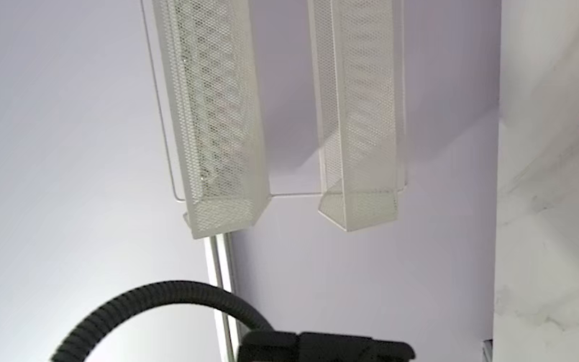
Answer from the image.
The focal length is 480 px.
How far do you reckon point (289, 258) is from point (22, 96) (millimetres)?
397 millimeters
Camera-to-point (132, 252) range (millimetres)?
761 millimeters
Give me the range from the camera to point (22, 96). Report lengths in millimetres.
738 millimeters
